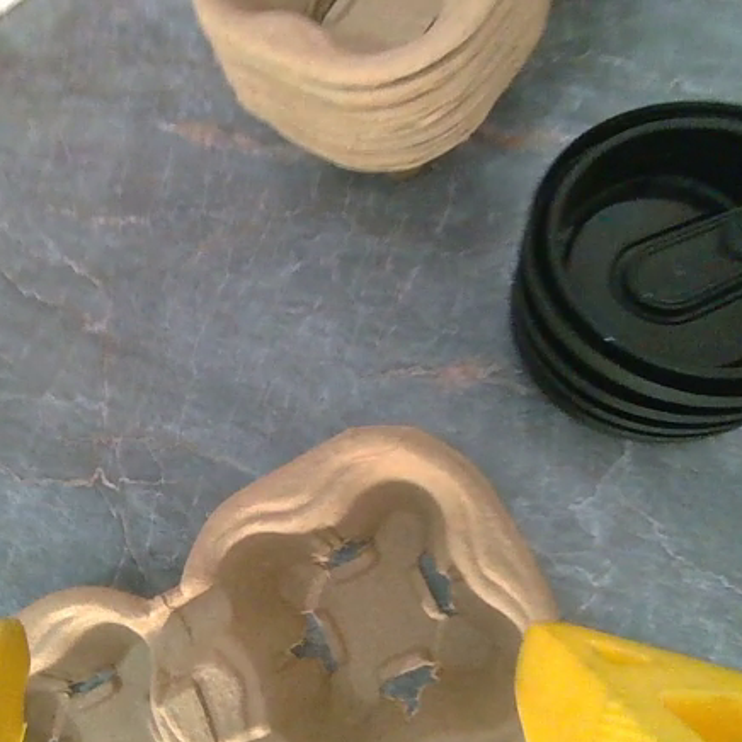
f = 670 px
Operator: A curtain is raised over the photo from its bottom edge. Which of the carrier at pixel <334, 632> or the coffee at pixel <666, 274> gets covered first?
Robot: The carrier.
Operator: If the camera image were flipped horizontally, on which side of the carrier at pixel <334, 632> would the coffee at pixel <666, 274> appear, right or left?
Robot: Left.
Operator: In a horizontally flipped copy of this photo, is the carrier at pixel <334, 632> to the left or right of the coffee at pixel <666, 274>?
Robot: Right.
